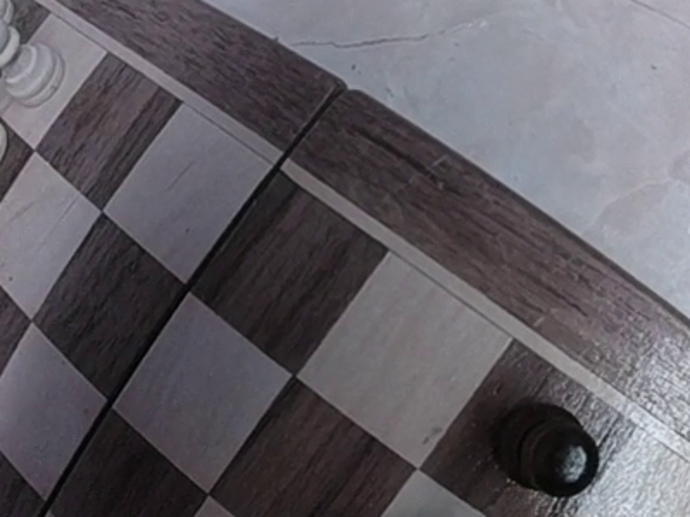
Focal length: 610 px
- Find the distance between the spot at pixel 558,361 and the camera. I need it in cm. Round it. Digits only.
= 11
- Estimate how far from the lens the spot at pixel 183,231 is. I need it in cm. Round it. Digits only.
= 13
- Depth ordering question: the spot at pixel 407,4 in front of the spot at pixel 83,273 relative to the camera?
= No
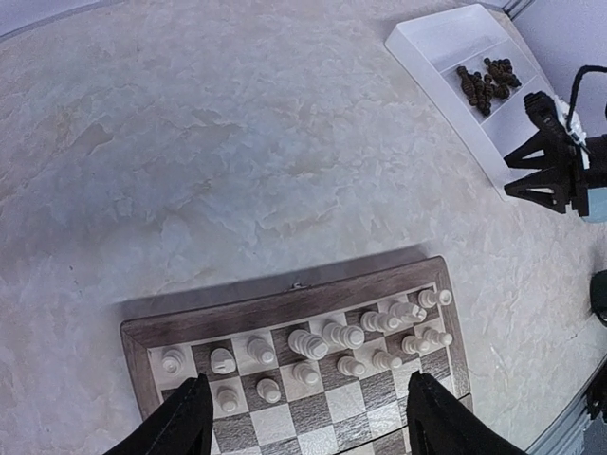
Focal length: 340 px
- Find the distance between the spot at pixel 143,226 and the camera. I need it in cm. Round it. Digits only.
= 26
- Estimate how far from the lens the spot at pixel 90,393 is. I need it in cm. Round it. Digits only.
= 21
- Depth ordering question: the spot at pixel 447,179 in front of the spot at pixel 45,165 relative to the camera?
= No
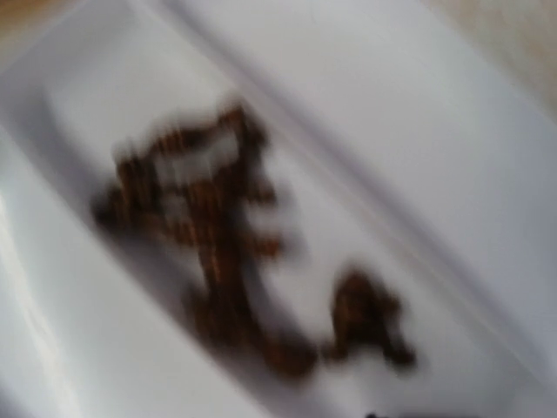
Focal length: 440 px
- Find the distance between the spot at pixel 351,194 and the camera. I need it in cm. Round it. Digits only.
= 19
- Estimate how far from the lens the spot at pixel 323,71 is. I need it in cm. Round it. Digits only.
= 20
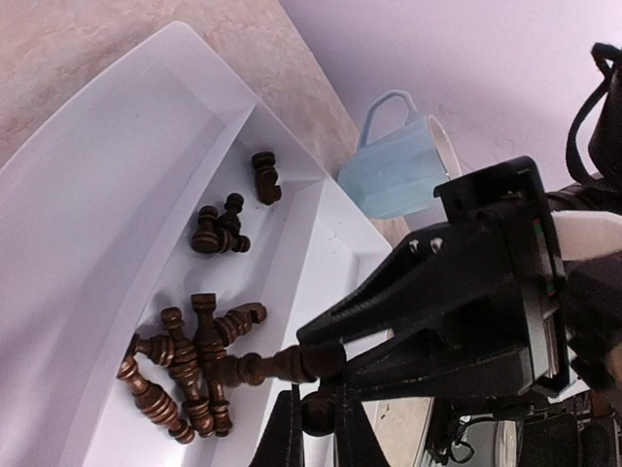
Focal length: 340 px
- Find the distance between the spot at pixel 41,199 and the camera. I need it in cm. Round it. Digits only.
= 13
- Estimate how far from the lens the spot at pixel 145,451 is. I need it in cm. Round it. Digits only.
= 13
